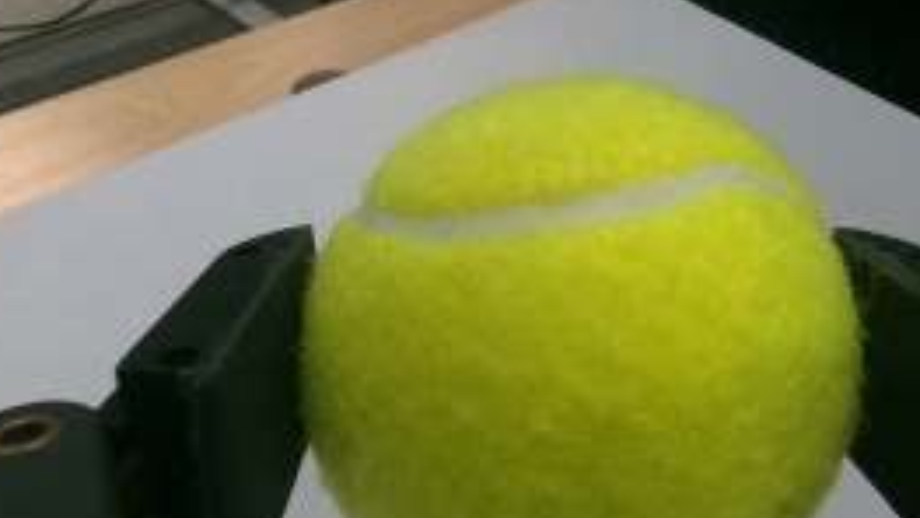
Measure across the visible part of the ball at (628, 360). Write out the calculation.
Actual size: about 6.6 cm
Opposite edges: (306, 360), (858, 360)
Size in pixels = 858 - 306 = 552 px
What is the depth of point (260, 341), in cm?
8.7
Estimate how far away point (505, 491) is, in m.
0.079
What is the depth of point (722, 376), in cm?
7.7
